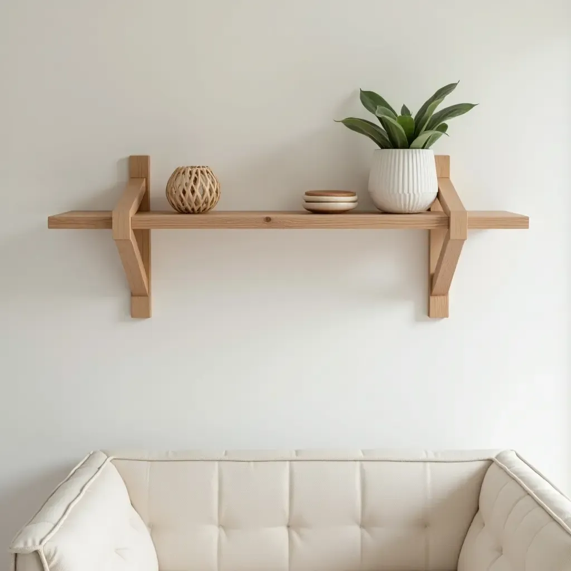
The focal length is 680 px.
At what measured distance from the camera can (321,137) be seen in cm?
190

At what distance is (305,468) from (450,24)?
1.27m

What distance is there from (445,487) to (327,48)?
1219 millimetres

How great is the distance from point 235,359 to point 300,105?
29.0 inches

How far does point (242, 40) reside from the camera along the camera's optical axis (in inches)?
73.9

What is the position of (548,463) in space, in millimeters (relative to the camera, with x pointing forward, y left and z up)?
(1983, -764, -515)

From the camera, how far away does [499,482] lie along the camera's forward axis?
1684 millimetres

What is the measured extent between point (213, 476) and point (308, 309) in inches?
20.6

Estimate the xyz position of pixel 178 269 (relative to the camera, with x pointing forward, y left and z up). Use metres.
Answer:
(1.93, 0.30, 0.05)

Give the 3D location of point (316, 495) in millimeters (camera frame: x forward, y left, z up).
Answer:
(1780, -81, -546)

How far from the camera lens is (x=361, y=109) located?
189cm

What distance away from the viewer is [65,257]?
1.93 m

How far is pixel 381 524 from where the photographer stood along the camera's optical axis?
1.78 metres

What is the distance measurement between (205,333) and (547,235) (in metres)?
1.01

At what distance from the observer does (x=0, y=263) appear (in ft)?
6.33

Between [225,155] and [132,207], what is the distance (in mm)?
328

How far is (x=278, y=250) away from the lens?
193cm

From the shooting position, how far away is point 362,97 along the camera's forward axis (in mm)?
1791
